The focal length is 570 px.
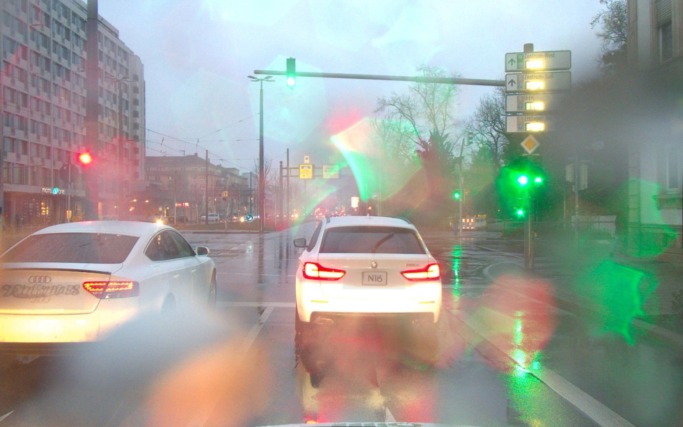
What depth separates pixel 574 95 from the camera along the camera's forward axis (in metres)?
16.0

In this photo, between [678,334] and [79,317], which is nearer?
[79,317]

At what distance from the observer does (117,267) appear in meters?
5.25

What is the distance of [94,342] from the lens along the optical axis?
4.99 metres

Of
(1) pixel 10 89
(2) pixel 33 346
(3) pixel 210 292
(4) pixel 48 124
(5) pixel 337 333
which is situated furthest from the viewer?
(4) pixel 48 124

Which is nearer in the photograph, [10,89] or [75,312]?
[75,312]

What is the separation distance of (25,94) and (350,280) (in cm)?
7783

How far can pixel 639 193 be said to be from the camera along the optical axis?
1817cm

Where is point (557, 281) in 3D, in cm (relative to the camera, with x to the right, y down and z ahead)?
(470, 153, 1281)

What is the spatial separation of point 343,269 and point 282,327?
2.94 ft

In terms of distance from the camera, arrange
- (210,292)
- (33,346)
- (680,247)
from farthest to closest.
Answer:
(680,247), (210,292), (33,346)

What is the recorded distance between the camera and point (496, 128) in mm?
16576

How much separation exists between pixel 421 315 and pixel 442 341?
35cm

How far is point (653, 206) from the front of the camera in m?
17.5

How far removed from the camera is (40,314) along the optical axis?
196 inches

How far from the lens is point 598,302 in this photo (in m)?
9.51

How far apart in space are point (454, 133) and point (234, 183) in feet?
112

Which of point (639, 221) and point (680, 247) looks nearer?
point (680, 247)

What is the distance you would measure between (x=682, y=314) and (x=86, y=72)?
17570 millimetres

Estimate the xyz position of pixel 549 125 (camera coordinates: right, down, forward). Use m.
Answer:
(5.70, -2.28, 16.21)

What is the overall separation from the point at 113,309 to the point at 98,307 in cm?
13

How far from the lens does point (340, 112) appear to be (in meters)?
68.7

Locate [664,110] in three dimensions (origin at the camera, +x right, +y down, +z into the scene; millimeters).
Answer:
(9289, -2775, 16819)
